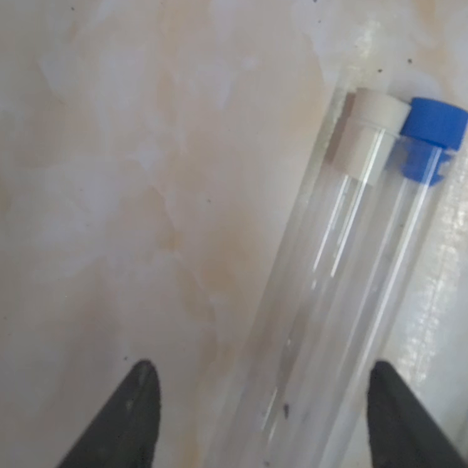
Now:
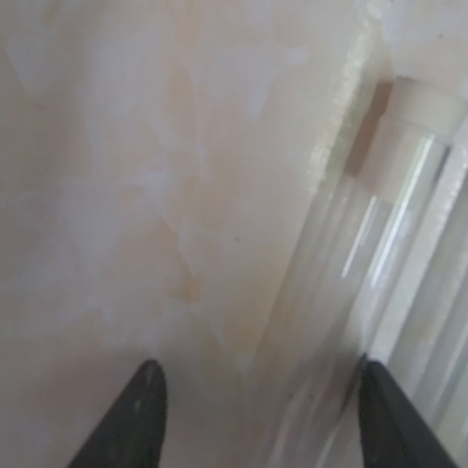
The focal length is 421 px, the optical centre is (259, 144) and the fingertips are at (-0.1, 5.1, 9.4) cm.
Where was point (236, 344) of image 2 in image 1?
[209, 283]
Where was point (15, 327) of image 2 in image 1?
[39, 274]
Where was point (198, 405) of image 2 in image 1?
[180, 332]
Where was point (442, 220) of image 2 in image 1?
[374, 185]
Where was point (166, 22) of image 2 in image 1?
[155, 39]
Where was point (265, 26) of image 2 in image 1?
[228, 41]
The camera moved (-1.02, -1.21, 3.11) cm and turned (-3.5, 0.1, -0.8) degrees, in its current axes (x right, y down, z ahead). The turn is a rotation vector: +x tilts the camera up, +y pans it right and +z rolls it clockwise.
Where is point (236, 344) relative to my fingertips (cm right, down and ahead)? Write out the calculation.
In image 1: (209, 283)
Lens distortion: small
With the camera's turn undone = (209, 283) rotated by (3.5, -0.1, 0.8) degrees = (207, 254)
Shift in y = 254 - 344 = -90 px
Pixels from centre = 254 - 144 = 110 px
Depth = (focal length · move down - pixels from centre · move ahead) / shift = (421 · (-1.21) - 110 · 3.11) / (-90) = (-509.41 - 342.1) / (-90) = -851.51 / (-90) = 9.5 cm
Right of the camera ≈ -0.5 cm
Down from the camera ≈ 4.2 cm
From the fingertips = (right, down, depth) - fingertips = (-0.5, 4.2, 9.5) - (-0.1, 5.1, 9.4) = (-0.4, -0.9, 0.1) cm
Between the fingers? yes
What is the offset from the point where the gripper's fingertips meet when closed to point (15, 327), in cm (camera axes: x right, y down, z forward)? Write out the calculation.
In image 1: (39, 274)
Lens distortion: small
With the camera's turn undone = (39, 274) rotated by (3.5, -0.1, 0.8) degrees = (40, 243)
Shift in y = 243 - 327 = -84 px
Pixels from centre = 243 - 144 = 99 px
Depth = (focal length · move down - pixels from centre · move ahead) / shift = (421 · (-1.21) - 99 · 3.11) / (-84) = (-509.41 - 307.89) / (-84) = -817.3 / (-84) = 9.7 cm
Right of the camera ≈ -5.6 cm
Down from the camera ≈ 3.9 cm
From the fingertips = (right, down, depth) - fingertips = (-5.6, 3.9, 9.7) - (-0.1, 5.1, 9.4) = (-5.5, -1.2, 0.3) cm
Between the fingers? no
